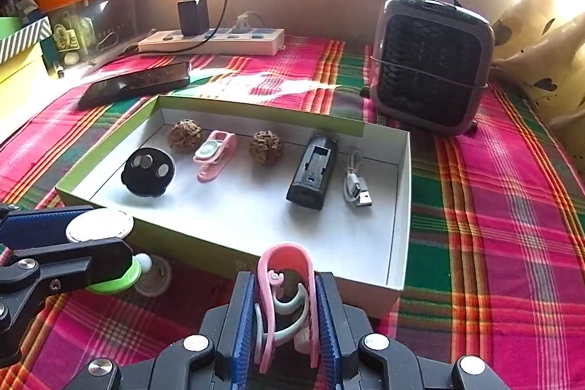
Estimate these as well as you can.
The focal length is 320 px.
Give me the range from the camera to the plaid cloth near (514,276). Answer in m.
0.180
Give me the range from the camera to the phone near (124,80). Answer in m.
0.386
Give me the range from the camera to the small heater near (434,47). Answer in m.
0.242
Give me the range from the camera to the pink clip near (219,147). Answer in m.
0.247
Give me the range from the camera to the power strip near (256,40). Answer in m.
0.437
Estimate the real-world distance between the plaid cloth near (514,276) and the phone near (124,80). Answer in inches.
19.5
